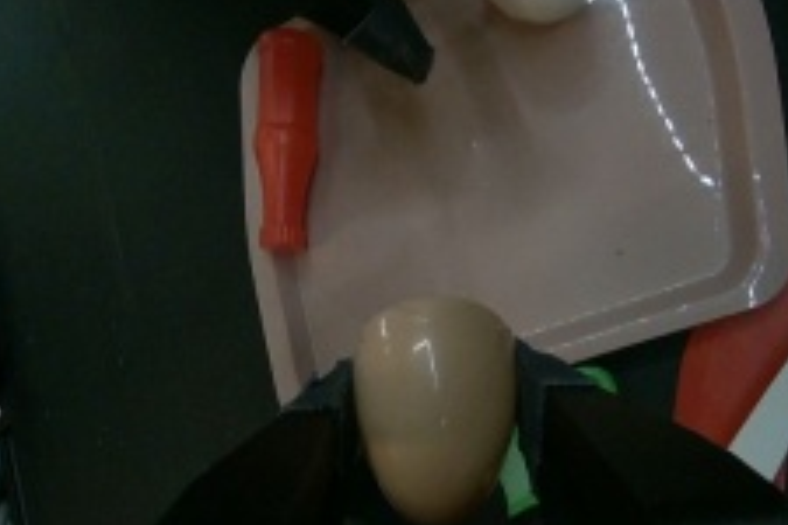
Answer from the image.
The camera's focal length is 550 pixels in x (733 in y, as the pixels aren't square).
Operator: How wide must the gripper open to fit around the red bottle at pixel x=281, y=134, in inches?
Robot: 1.3 in.
